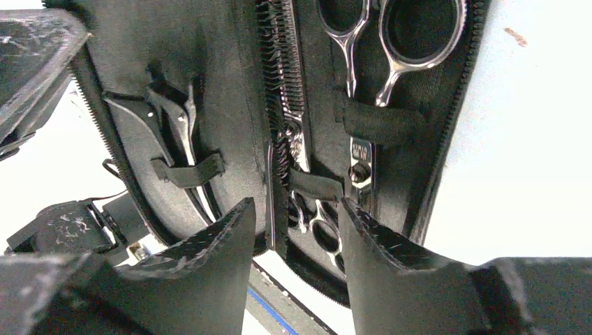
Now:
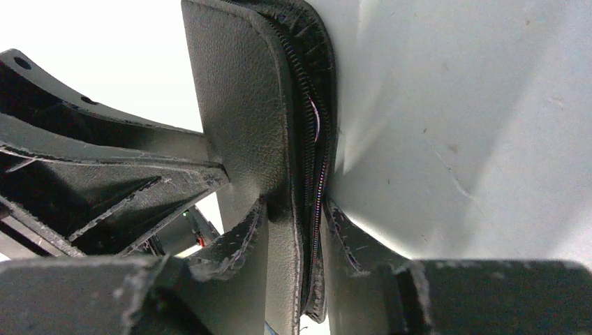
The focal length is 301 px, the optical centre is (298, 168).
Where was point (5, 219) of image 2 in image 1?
out of view
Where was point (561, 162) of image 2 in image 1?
out of view
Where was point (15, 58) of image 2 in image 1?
out of view
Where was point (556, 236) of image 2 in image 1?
out of view
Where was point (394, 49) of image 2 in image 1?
out of view
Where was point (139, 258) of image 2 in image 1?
on the gripper
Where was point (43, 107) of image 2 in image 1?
out of view
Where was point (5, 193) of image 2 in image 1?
out of view
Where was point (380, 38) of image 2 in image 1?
out of view
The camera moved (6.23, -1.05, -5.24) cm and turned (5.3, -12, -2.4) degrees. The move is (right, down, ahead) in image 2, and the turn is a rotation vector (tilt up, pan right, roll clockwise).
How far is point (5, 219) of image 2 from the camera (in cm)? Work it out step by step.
In image 1: out of view, so can't triangulate
Estimated depth ≈ 12.8 cm
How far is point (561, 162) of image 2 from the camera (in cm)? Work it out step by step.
In image 1: out of view, so can't triangulate
Estimated depth ≈ 6.6 cm
